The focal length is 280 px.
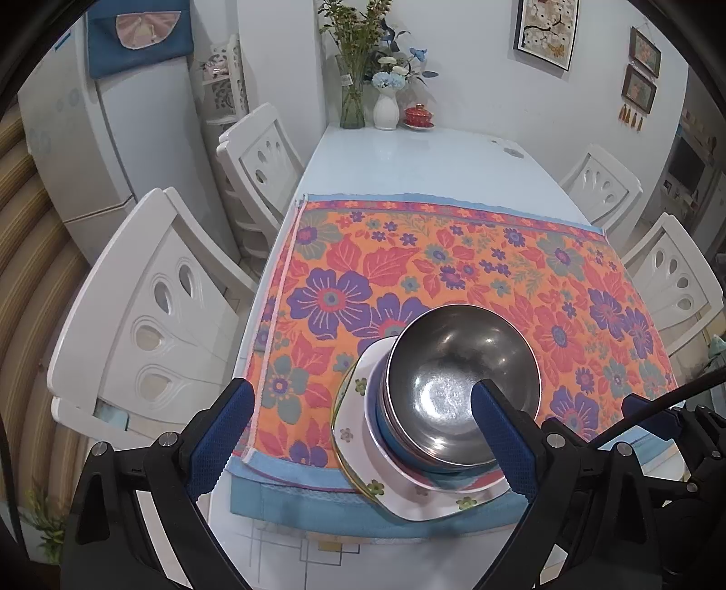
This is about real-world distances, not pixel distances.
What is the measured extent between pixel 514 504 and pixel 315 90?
1.040 meters

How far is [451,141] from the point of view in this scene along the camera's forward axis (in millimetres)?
803

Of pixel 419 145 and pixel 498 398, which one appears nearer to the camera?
pixel 498 398

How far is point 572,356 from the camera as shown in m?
0.311

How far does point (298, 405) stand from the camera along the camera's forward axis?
0.916 feet

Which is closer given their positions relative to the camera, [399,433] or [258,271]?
[399,433]

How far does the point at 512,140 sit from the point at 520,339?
1.126 meters

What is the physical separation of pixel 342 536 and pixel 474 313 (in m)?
0.242

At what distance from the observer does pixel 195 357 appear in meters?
0.349

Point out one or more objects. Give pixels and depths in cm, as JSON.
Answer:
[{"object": "steel bowls", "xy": [458, 376], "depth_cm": 20.8}, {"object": "floral cloth", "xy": [453, 272], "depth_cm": 40.1}]

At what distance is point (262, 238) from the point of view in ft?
3.892

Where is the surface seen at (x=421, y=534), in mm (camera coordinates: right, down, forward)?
(60, 227, 197)

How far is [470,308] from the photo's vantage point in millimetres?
200

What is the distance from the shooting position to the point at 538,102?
72.7cm

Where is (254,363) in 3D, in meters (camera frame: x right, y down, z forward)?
(-0.126, 0.072, 0.311)

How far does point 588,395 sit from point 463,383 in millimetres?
248

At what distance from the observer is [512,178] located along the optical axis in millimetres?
653

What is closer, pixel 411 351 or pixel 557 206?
pixel 411 351
